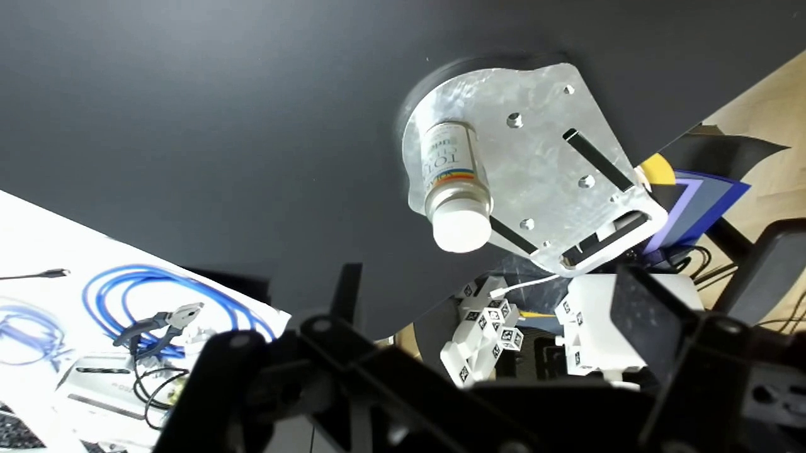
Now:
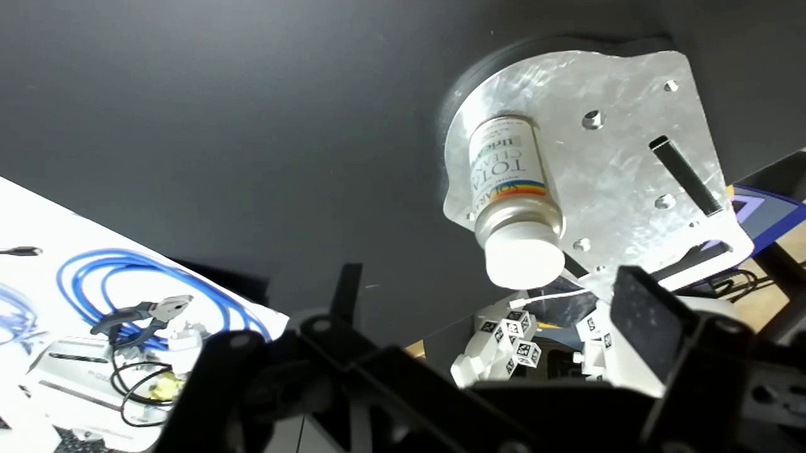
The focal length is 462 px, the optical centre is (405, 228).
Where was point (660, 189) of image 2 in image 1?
[580, 171]
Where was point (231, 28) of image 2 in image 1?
[225, 71]
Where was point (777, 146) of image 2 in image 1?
[668, 129]
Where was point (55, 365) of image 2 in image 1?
[82, 379]
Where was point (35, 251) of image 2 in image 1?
[64, 273]
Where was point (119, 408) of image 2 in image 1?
[142, 416]
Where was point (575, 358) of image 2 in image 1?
[557, 342]
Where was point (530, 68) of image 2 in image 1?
[458, 84]
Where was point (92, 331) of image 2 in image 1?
[114, 343]
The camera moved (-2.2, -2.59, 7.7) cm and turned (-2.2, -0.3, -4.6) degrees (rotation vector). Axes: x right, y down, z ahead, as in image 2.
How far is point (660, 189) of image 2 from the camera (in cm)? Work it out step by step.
Match in image 1: (580, 171)
Lens distortion: small
With the camera's turn undone = (580, 171) rotated by (2.2, 0.3, 4.6) degrees = (588, 167)
Parallax in x = 588 - 660 = -72 px
Pixels from centre = 588 - 405 = 183 px
Depth = (focal length × move right - pixels from centre × move ahead) / parallax = (462 × (-2.2) - 183 × 7.7) / (-72) = (-1016.4 - 1409.1) / (-72) = -2425.5 / (-72) = 33.7 cm
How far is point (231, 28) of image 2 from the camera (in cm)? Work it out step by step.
Match in image 1: (225, 71)
Lens distortion: small
With the camera's turn undone = (225, 71) rotated by (2.2, 0.3, 4.6) degrees = (239, 37)
Parallax in y = 37 - 28 = 9 px, too small to triangulate
Depth ≈ 29.2 cm
